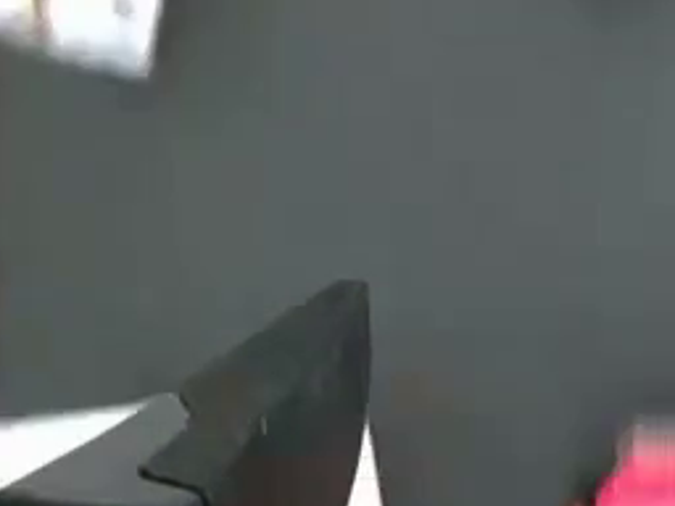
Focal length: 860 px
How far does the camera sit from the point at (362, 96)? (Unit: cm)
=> 38.7 cm
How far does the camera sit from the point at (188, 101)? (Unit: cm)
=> 42.3 cm
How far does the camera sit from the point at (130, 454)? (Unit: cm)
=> 6.8 cm
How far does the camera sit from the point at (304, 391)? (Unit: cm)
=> 7.9 cm
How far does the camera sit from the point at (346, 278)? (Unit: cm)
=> 39.1 cm
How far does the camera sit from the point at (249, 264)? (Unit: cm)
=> 41.0 cm
